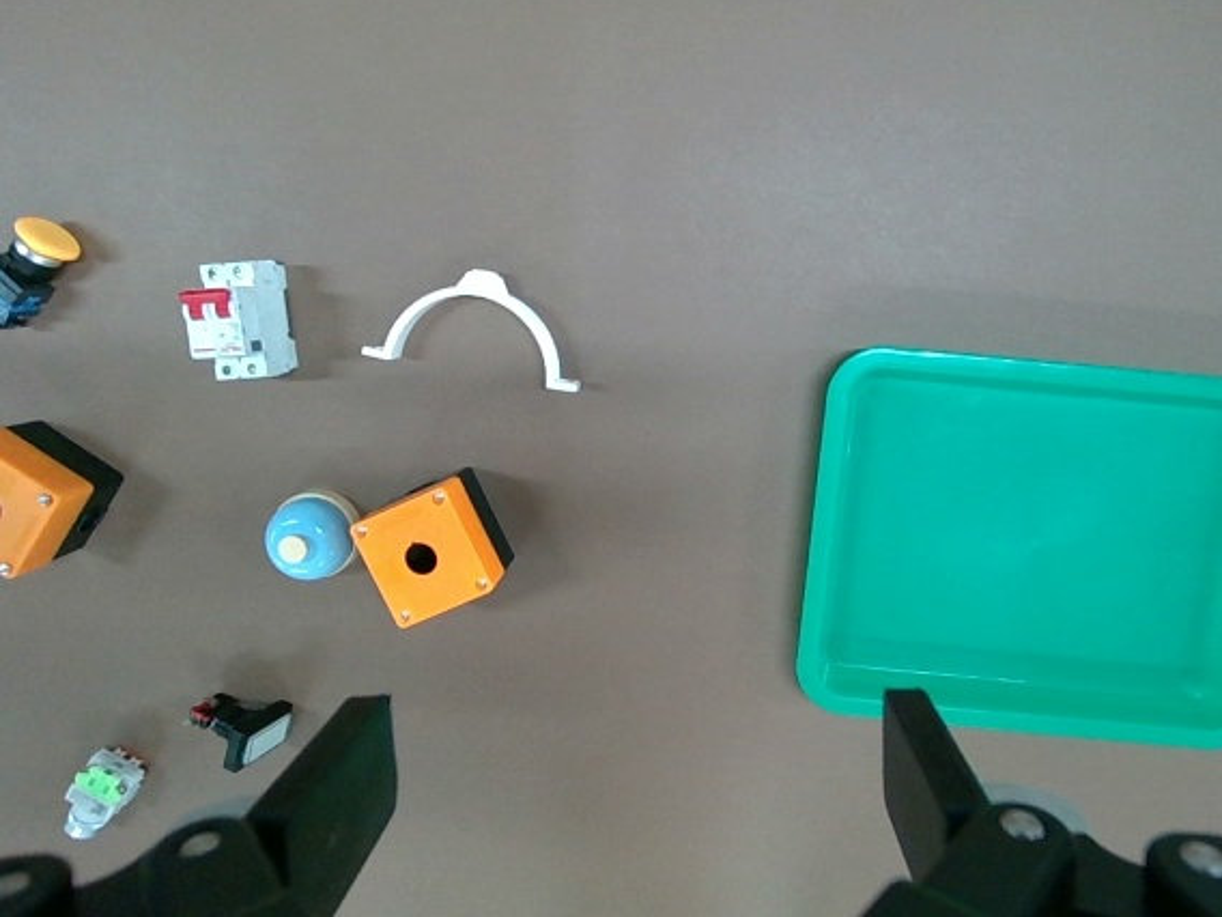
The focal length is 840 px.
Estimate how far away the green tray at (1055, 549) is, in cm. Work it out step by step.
Real size ≈ 26.2 cm
Opposite edges: (1042, 730), (1076, 366)
Size in pixels = √((1076 − 1042)² + (730 − 366)²) = 366 px
Distance from the camera = focal length × real size ÷ size in pixels = 840 × 26.2 ÷ 366 = 60.1 cm
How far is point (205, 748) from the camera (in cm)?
64.5
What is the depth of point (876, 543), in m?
0.599
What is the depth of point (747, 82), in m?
0.553
